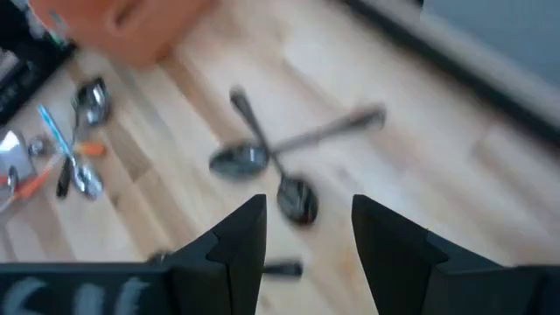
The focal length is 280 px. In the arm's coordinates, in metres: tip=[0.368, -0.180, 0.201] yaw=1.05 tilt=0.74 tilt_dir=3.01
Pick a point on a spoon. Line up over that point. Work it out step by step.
Spoon: at (296, 197)
Spot straight below the gripper: (356, 233)
Gap right in the image ~ -0.056 m
Gap up in the image ~ 0.036 m
Image right, in the arm's axes = (cos(yaw), sin(yaw)) = (cos(1.05), sin(1.05)) = (0.498, 0.867)
Image up, in the arm's axes = (-sin(yaw), cos(yaw)) = (-0.867, 0.498)
Move = gap right * image right + gap up * image up = -0.056 * (0.498, 0.867) + 0.036 * (-0.867, 0.498) = (-0.059, -0.031) m
Goal = tip + move = (0.368, -0.180) + (-0.059, -0.031) = (0.309, -0.211) m
Distance to move = sqrt((-0.059)**2 + (-0.031)**2) = 0.067 m
Lined up to begin with (within 0.02 m)? 0.067 >= 0.02, so no
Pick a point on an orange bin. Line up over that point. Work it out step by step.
Orange bin: at (135, 29)
Spot straight below the gripper: (356, 233)
Gap right in the image ~ -0.249 m
Gap up in the image ~ 0.251 m
Image right, in the arm's axes = (cos(yaw), sin(yaw)) = (cos(1.05), sin(1.05)) = (0.498, 0.867)
Image up, in the arm's axes = (-sin(yaw), cos(yaw)) = (-0.867, 0.498)
Move = gap right * image right + gap up * image up = -0.249 * (0.498, 0.867) + 0.251 * (-0.867, 0.498) = (-0.342, -0.091) m
Goal = tip + move = (0.368, -0.180) + (-0.342, -0.091) = (0.026, -0.271) m
Distance to move = sqrt((-0.342)**2 + (-0.091)**2) = 0.354 m
Lined up to begin with (within 0.02 m)? 0.354 >= 0.02, so no
